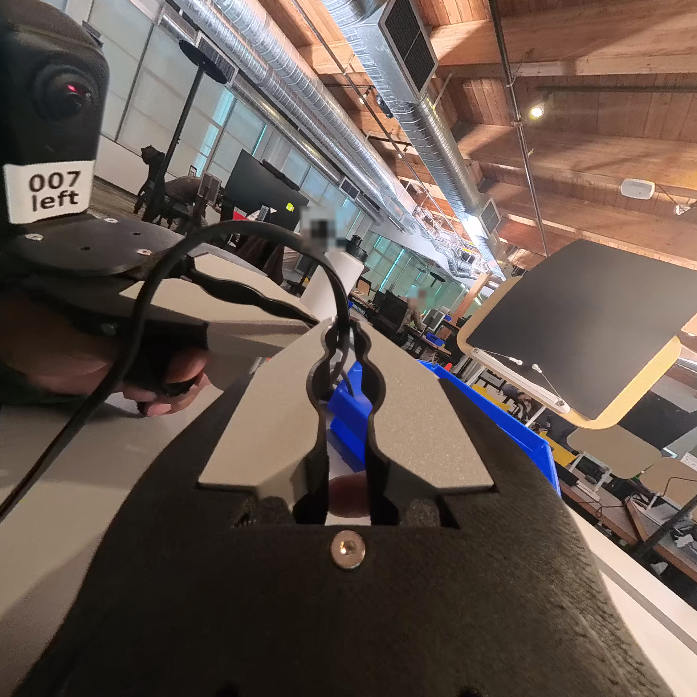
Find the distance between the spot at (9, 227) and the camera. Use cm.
13.3 cm.
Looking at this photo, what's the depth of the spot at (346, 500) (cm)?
20.4 cm.
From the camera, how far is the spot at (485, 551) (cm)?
5.1 cm.
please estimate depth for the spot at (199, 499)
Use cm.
6.1 cm.
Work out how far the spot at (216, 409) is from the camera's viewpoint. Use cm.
8.3 cm.
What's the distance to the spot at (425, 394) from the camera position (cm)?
9.0 cm.
